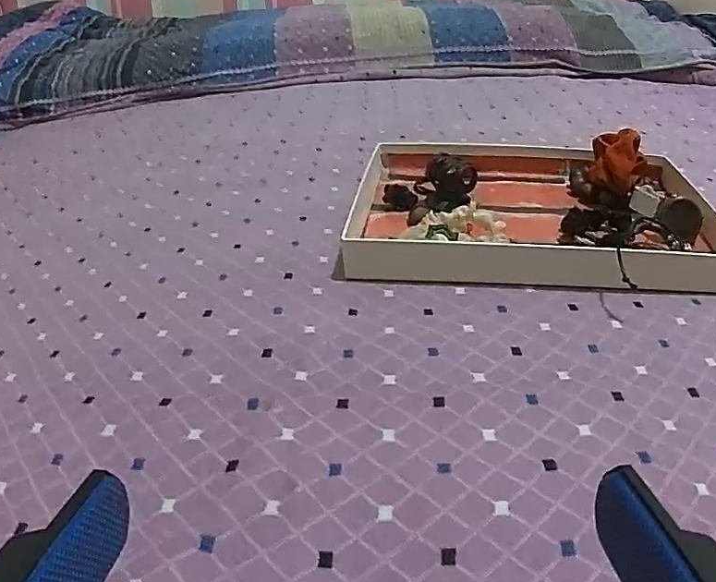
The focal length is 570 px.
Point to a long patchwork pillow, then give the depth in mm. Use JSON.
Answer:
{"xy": [322, 40], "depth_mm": 1115}

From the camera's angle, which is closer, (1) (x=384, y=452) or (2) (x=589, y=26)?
(1) (x=384, y=452)

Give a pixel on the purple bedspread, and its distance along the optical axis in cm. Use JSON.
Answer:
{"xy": [267, 430], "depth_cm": 29.4}

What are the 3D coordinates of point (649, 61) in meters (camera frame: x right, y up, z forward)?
(0.668, 0.535, 1.116)

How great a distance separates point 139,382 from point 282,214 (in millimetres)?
254

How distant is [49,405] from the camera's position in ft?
1.041

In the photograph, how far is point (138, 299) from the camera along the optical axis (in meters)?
0.427

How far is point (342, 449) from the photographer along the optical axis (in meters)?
0.281

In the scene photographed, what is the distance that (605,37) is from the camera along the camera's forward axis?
114.0 centimetres

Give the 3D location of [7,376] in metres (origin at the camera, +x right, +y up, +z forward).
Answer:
(-0.248, -0.058, 0.346)

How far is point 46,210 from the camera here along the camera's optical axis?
2.071 feet

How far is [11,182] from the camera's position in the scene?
0.750 m

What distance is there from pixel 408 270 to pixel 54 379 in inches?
10.43

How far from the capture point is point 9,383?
337mm

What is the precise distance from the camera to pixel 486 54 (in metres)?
1.109

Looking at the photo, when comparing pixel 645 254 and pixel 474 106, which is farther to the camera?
pixel 474 106

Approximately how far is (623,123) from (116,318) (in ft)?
2.519

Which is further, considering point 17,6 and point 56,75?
point 17,6

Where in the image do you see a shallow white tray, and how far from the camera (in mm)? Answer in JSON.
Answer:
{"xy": [544, 271], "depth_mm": 407}

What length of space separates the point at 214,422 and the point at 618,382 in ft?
0.774
